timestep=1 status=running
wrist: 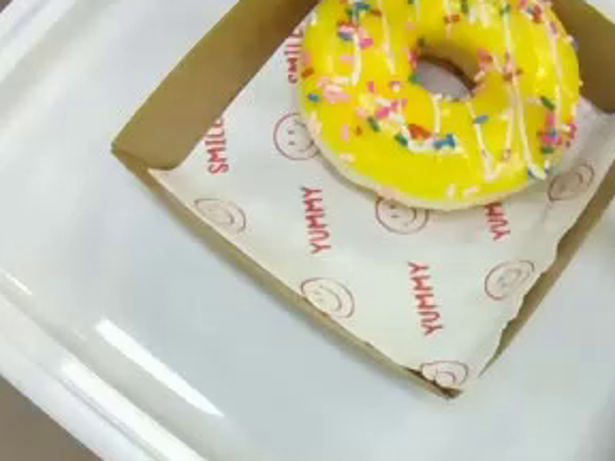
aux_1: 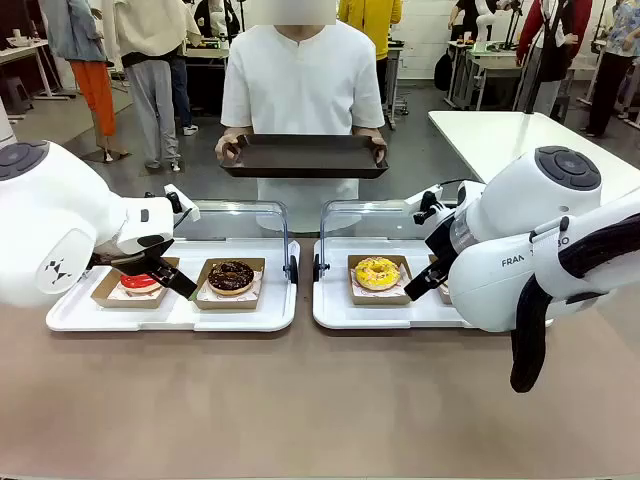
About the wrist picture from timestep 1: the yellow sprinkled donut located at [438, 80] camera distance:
25.2cm
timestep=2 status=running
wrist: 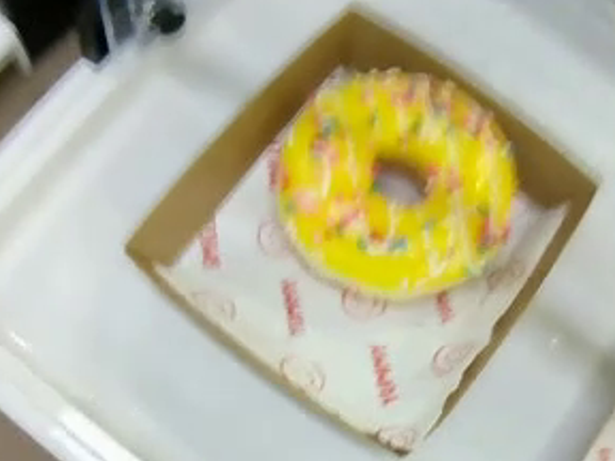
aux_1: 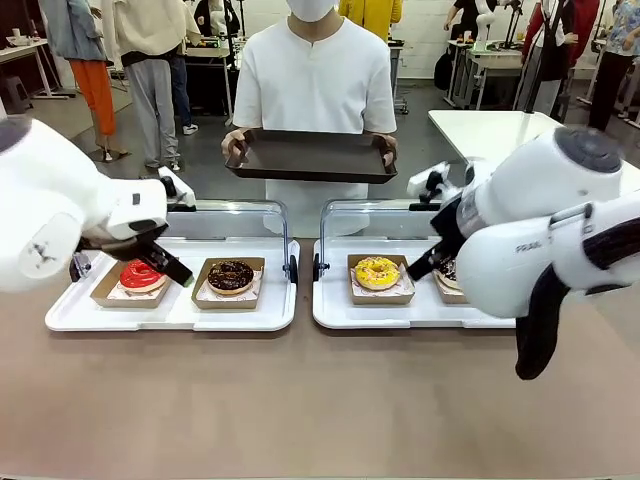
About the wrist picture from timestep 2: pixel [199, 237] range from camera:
30.2cm
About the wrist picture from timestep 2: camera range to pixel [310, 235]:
28.3cm
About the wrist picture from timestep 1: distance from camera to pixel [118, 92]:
25.4cm
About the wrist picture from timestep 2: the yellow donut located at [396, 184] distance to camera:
30.2cm
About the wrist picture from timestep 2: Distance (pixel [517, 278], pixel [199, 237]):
12.5cm
